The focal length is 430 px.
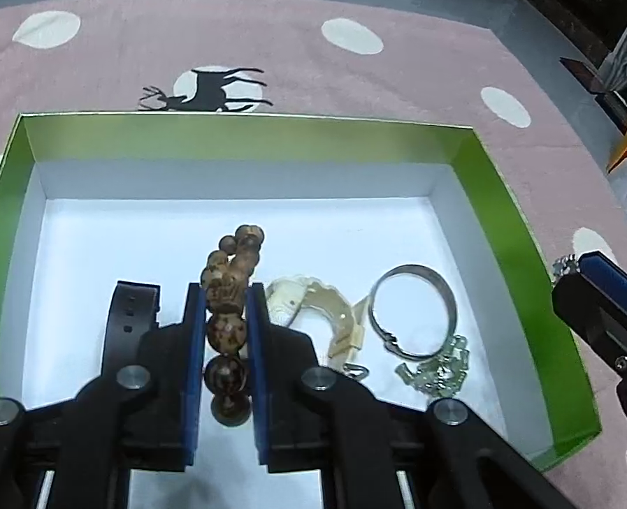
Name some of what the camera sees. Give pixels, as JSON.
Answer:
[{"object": "black strap band", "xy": [131, 313]}]

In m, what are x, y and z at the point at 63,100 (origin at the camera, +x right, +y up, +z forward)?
(-0.189, 0.115, 0.273)

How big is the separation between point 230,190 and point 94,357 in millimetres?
128

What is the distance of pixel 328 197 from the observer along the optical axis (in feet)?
0.938

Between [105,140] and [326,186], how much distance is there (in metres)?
0.140

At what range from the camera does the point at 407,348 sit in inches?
9.75

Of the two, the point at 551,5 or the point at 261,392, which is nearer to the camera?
the point at 261,392

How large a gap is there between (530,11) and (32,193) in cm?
291.8

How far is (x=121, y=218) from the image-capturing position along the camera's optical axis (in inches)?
9.29

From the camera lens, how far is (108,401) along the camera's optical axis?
0.230 ft

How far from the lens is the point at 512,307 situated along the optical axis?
0.238 metres

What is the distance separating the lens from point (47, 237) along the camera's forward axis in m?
0.214

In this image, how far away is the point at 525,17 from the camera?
80.02 inches

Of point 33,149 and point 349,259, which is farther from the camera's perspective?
point 349,259

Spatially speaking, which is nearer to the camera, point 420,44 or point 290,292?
point 290,292

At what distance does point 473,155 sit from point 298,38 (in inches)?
9.27

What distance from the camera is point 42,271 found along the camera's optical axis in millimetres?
203

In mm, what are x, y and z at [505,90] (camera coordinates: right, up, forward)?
(244, 186, 463)
